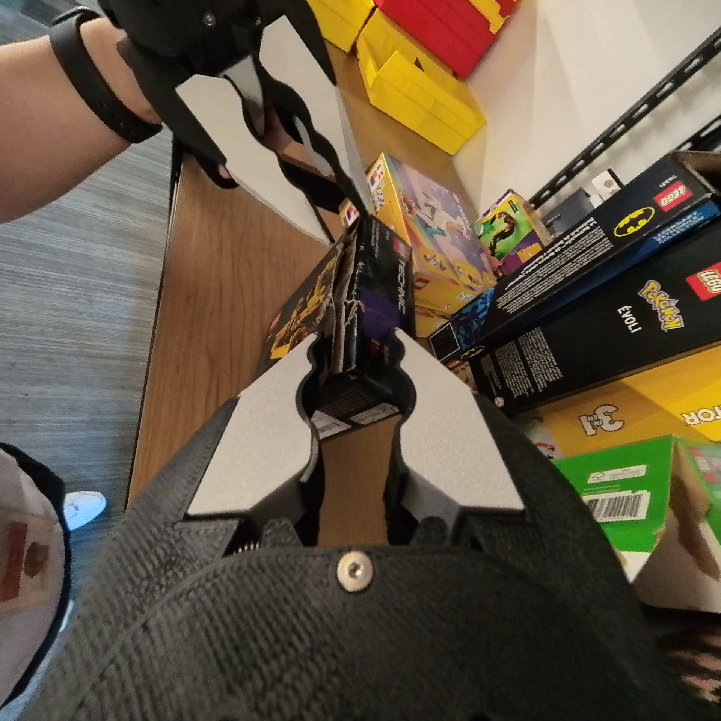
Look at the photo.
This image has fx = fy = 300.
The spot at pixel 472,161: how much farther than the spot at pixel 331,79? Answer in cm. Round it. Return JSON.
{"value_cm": 61}
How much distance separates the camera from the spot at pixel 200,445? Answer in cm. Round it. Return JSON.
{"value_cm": 8}
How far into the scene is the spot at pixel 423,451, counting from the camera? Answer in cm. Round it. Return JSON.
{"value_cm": 8}
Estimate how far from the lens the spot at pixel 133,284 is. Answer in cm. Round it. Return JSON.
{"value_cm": 140}
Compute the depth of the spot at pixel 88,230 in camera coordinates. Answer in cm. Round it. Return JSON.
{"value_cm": 140}
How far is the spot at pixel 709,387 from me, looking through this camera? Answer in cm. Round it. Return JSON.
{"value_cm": 21}
